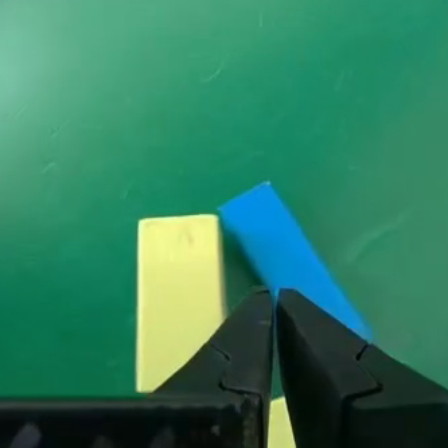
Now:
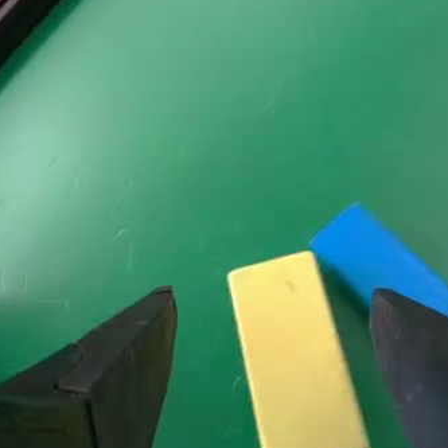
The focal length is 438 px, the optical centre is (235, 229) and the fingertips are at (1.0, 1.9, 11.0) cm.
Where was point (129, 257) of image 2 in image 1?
[52, 189]
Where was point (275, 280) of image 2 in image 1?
[178, 234]
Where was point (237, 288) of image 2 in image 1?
[144, 234]
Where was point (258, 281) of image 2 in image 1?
[164, 232]
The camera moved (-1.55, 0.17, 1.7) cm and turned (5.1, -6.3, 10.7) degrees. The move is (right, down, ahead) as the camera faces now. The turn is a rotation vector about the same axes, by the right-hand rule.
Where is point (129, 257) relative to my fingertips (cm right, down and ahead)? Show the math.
Same point in image 1: (52, 189)
Lens distortion: small
Corrected for the turn = (52, 189) rotated by (-5.1, 6.3, -10.7) degrees = (106, 258)
Disparity in x = 106 - 129 = -23 px
Pixels from centre = 106 - 235 = -129 px
Depth = (focal length * move right - pixels from centre * move ahead) / disparity = (438 * (-1.55) - (-129) * 1.7) / (-23) = (-678.9 - (-219.3)) / (-23) = -459.6 / (-23) = 20.0 cm
Right of the camera = (x - centre x) * depth / focal length = (129 - 235) * 20.0 / 438 = -4.8 cm
Down from the camera = (y - centre y) * depth / focal length = (257 - 229) * 20.0 / 438 = 1.3 cm
From the fingertips = (right, down, depth) - fingertips = (-4.8, 1.3, 20.0) - (1.0, 1.9, 11.0) = (-5.8, -0.6, 9.0) cm
Would the fingertips close on that exact spot? no
